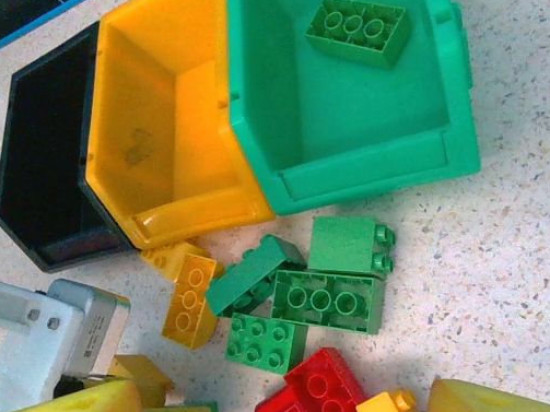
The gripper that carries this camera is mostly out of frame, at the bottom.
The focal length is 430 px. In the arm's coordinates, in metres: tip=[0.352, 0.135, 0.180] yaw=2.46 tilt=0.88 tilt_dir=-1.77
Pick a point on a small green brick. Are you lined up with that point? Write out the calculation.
Small green brick: pixel (339, 302)
Where the gripper would land if it went straight down: (432, 382)
Offset right in the picture: about -0.044 m
Offset up in the picture: about 0.046 m
Picture right, in the arm's axes = (cos(yaw), sin(yaw)) = (cos(2.46), sin(2.46)) = (-0.777, 0.630)
Picture up, in the arm's axes = (-sin(yaw), cos(yaw)) = (-0.630, -0.777)
Move = offset right * picture right + offset up * picture up = -0.044 * (-0.777, 0.630) + 0.046 * (-0.630, -0.777) = (0.005, -0.063) m
Target = tip + move = (0.352, 0.135) + (0.005, -0.063) = (0.357, 0.072) m
Distance to move = sqrt(0.005^2 + (-0.063)^2) = 0.063 m
Lined up (within 0.02 m)? 0.063 >= 0.02, so no
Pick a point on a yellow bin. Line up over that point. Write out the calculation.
Yellow bin: pixel (167, 167)
Where the gripper would land if it went straight down: (432, 382)
Offset right in the picture: about -0.191 m
Offset up in the picture: about 0.171 m
Picture right, in the arm's axes = (cos(yaw), sin(yaw)) = (cos(2.46), sin(2.46)) = (-0.777, 0.630)
Picture up, in the arm's axes = (-sin(yaw), cos(yaw)) = (-0.630, -0.777)
Move = offset right * picture right + offset up * picture up = -0.191 * (-0.777, 0.630) + 0.171 * (-0.630, -0.777) = (0.041, -0.253) m
Target = tip + move = (0.352, 0.135) + (0.041, -0.253) = (0.393, -0.118) m
Distance to move = sqrt(0.041^2 + (-0.253)^2) = 0.256 m
Lined up before the move (within 0.02 m)? 0.256 >= 0.02, so no
